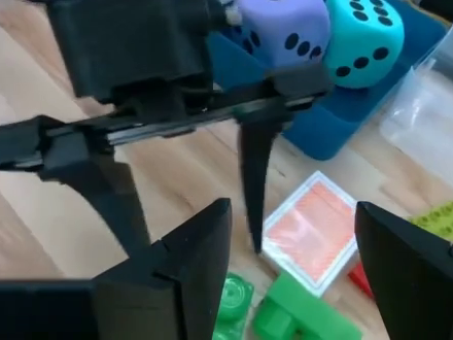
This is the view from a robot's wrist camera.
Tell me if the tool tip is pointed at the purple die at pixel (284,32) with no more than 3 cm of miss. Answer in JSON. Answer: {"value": false}
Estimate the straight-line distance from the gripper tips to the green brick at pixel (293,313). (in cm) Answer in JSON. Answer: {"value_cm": 13.2}
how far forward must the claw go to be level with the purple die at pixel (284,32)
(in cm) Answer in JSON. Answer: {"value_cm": 23.6}
